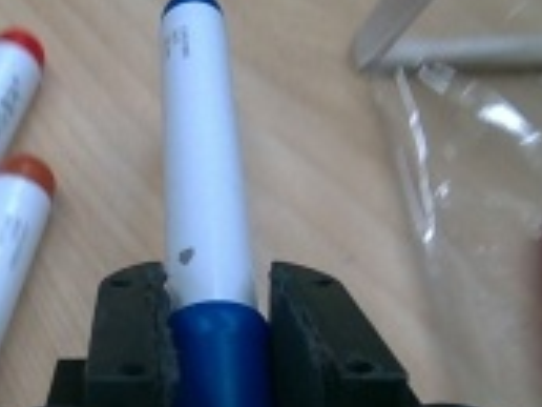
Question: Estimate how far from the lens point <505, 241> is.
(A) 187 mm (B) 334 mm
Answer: A

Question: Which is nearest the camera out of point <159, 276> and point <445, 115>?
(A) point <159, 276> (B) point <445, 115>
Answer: A

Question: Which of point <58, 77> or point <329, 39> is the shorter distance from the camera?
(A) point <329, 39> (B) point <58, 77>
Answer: B

